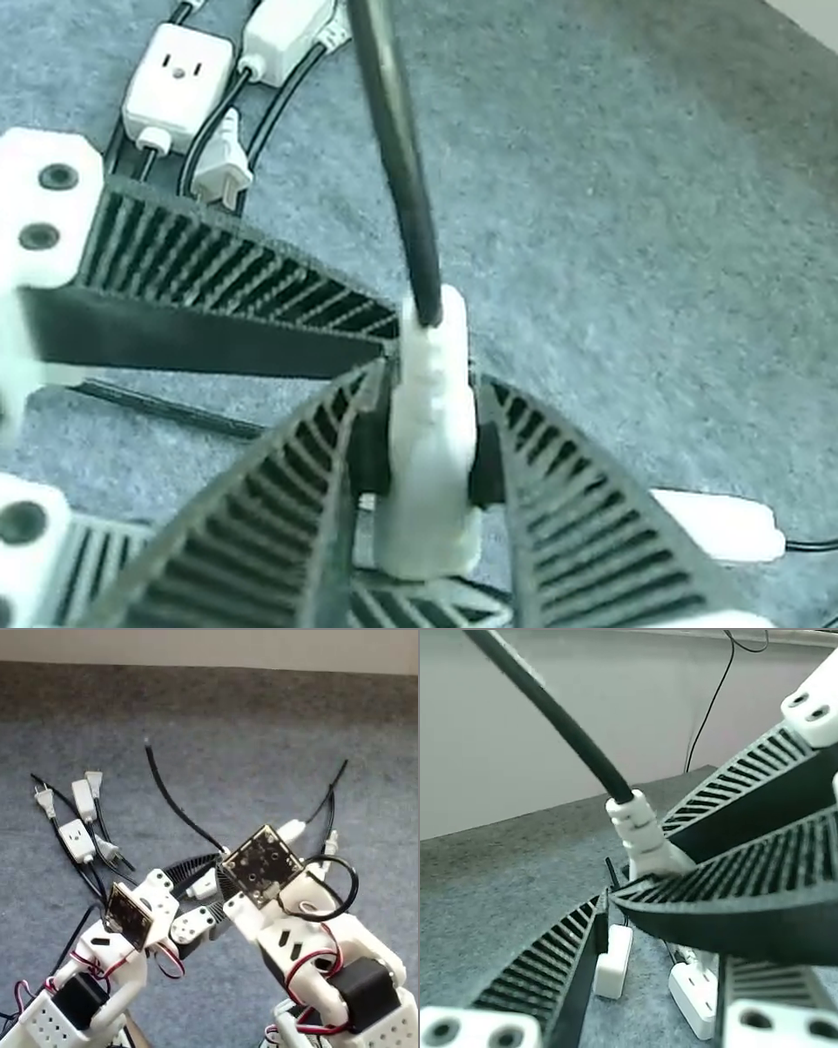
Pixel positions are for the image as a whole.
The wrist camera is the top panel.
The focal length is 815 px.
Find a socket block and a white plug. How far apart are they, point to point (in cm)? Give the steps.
Socket block: at (174, 80), depth ≈ 31.6 cm
White plug: at (428, 460), depth ≈ 11.2 cm
Gap in the image plane ≈ 14.5 cm
Depth gap = 31.6 - 11.2 = 20.4 cm
Distance = sqrt(gap in the image plane^2 + depth gap^2) = sqrt(14.5^2 + 20.4^2) = 25.0 cm
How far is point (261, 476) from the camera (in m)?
0.097
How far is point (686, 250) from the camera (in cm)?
37.4
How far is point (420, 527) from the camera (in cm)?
11.6
